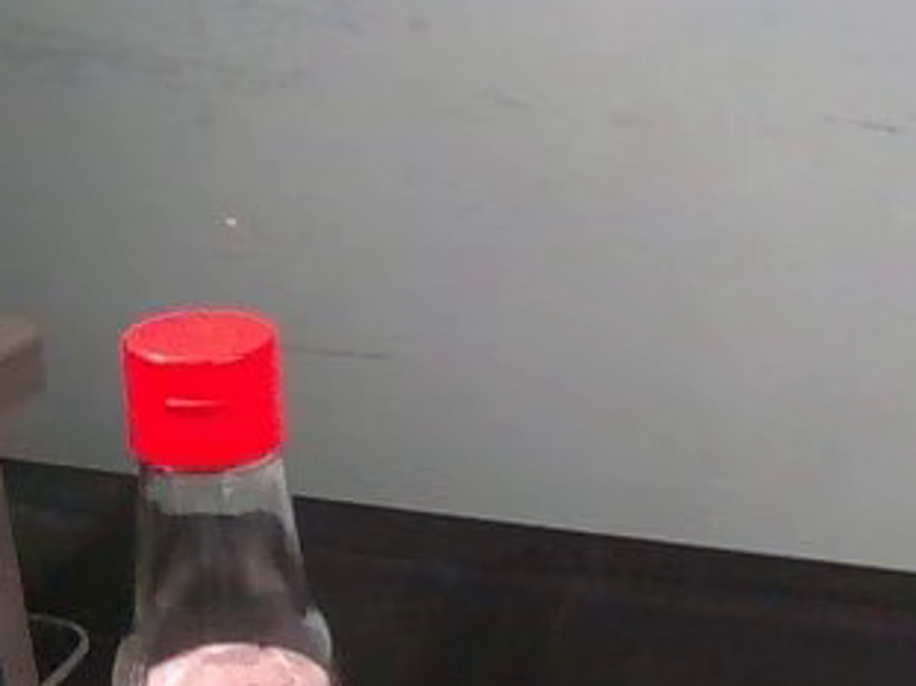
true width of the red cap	28 mm
